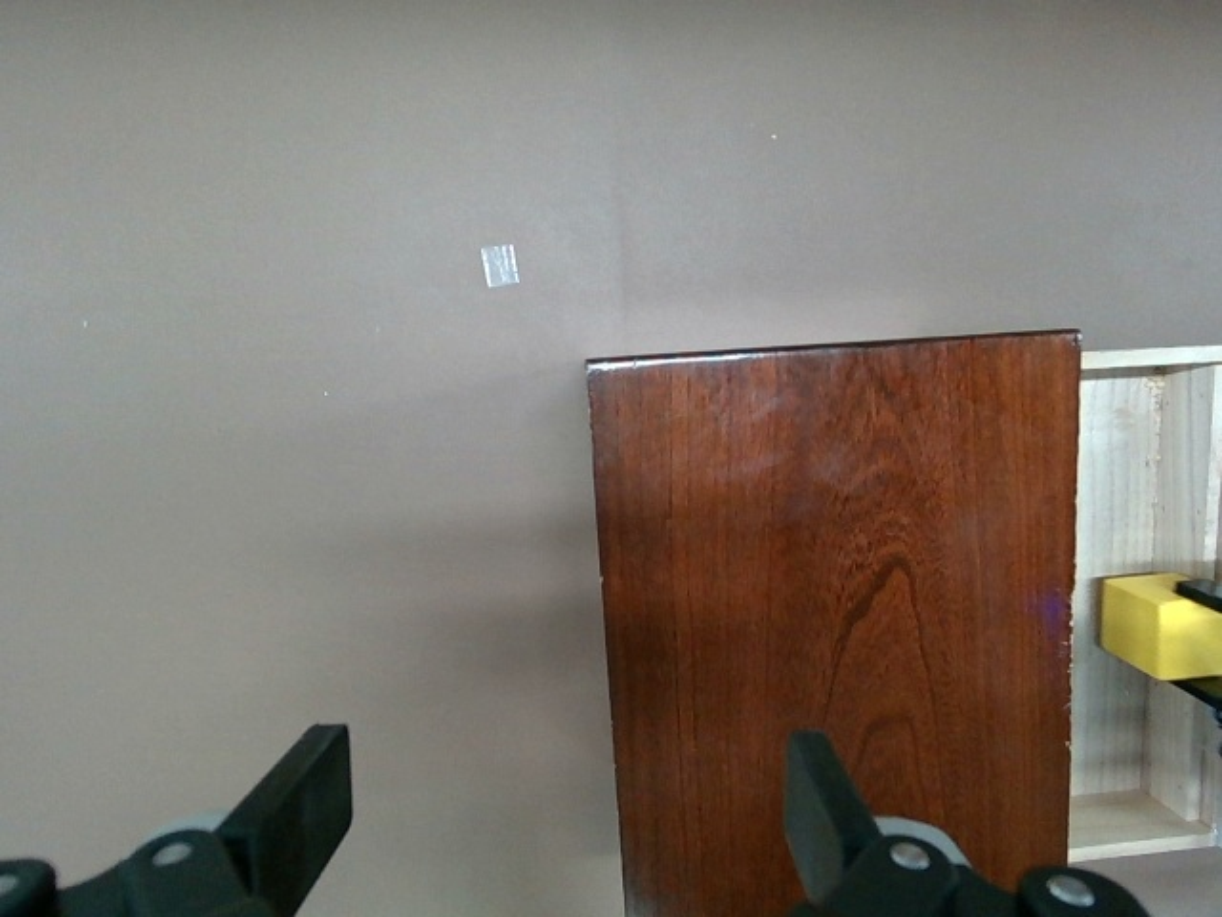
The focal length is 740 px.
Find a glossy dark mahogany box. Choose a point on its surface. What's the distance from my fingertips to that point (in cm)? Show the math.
Where the fingertips would meet: at (570, 746), depth: about 16.4 cm
Glossy dark mahogany box: at (835, 612), depth: about 39.2 cm
Forward = object depth - fingertip depth = 39.2 - 16.4 = 22.8 cm
Right of the fingertips: about 12.6 cm
Down from the fingertips: about 1.5 cm
Total distance = sqrt(forward^2 + right^2 + down^2) = sqrt(22.8^2 + 12.6^2 + 1.5^2) = 26.1 cm
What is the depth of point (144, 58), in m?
0.528
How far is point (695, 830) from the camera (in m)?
0.405
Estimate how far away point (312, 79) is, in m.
0.535
